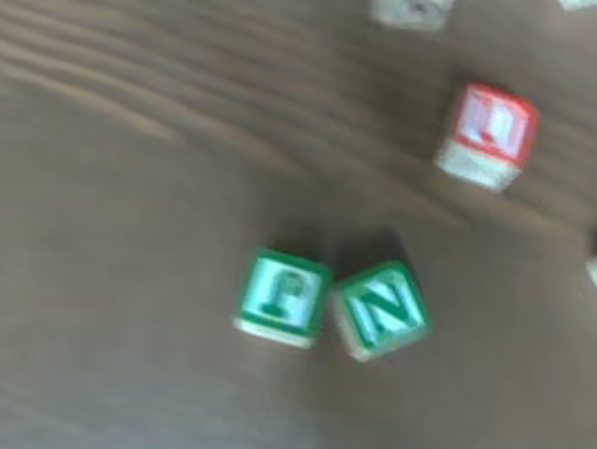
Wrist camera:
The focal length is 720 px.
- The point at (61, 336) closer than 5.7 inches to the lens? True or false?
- false
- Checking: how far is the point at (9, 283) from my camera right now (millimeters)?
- Depth: 308 millimeters.
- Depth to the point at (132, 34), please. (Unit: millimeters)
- I'd estimate 344 millimeters.
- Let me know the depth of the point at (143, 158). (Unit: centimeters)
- It's about 32.7 centimeters away.
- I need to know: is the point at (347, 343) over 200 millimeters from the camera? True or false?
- true
